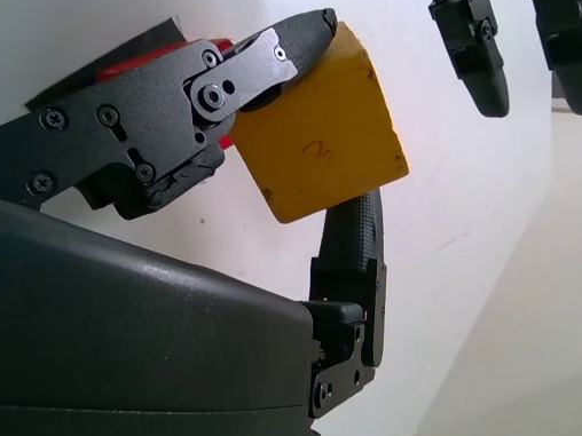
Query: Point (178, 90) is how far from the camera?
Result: I'd say 8.9 centimeters.
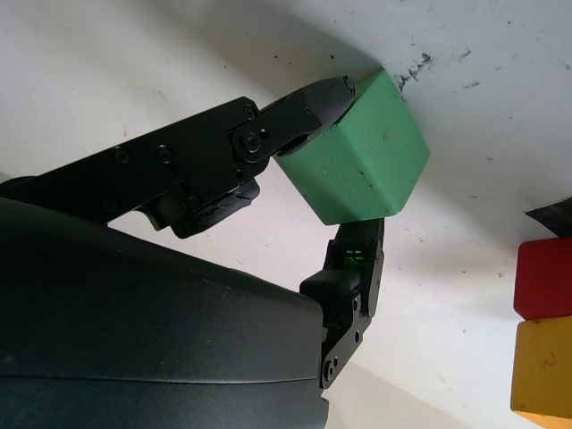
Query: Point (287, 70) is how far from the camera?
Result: I'd say 18.1 centimeters.
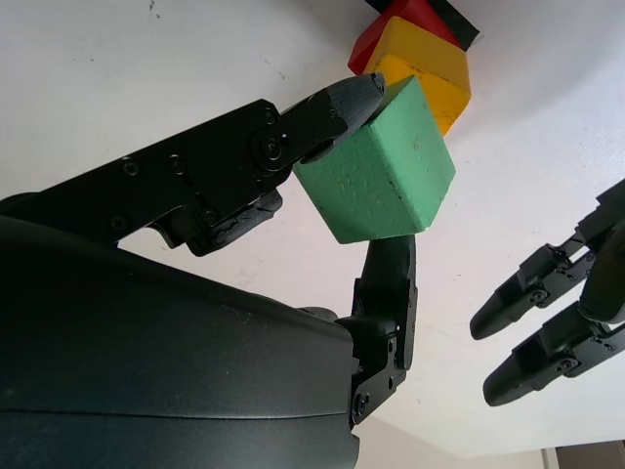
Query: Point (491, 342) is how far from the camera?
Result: I'd say 47.1 centimeters.
